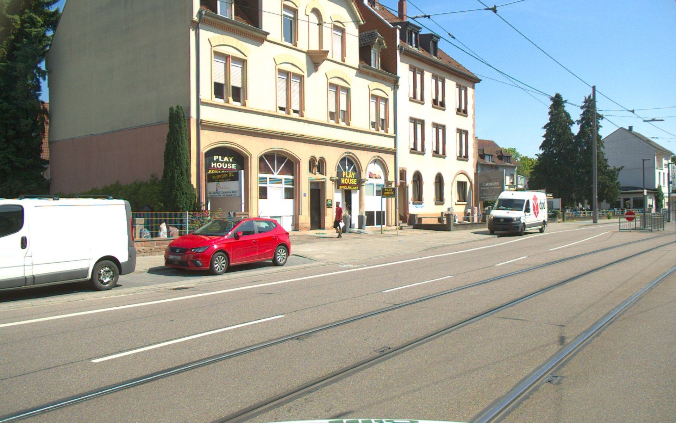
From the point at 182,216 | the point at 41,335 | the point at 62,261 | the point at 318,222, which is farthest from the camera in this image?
the point at 318,222

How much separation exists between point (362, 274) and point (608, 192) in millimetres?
71510

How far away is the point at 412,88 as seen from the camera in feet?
128

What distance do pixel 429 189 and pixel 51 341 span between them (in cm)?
3444

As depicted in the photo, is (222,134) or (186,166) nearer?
(186,166)

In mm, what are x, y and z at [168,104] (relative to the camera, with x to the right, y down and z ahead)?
(-7585, -4289, 24687)

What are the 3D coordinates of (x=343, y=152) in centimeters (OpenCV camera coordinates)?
(2, -301, 3228)

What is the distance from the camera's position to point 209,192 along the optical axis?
23809 millimetres

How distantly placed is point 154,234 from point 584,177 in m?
67.5

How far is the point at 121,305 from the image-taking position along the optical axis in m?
10.9

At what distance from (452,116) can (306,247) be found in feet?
76.3

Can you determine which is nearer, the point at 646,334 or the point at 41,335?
the point at 646,334

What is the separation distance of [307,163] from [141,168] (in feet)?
27.3

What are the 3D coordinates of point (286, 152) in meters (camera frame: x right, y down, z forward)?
(-2.88, -2.65, 28.43)

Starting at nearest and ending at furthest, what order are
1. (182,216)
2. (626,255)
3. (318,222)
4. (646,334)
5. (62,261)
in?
(646,334), (62,261), (626,255), (182,216), (318,222)

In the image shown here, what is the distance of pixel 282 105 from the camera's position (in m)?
28.6

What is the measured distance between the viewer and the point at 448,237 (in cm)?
3140

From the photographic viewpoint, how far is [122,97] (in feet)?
88.4

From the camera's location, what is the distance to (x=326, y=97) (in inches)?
1223

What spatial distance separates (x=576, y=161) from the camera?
78087 millimetres

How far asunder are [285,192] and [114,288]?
1729 cm

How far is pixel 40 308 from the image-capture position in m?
10.8
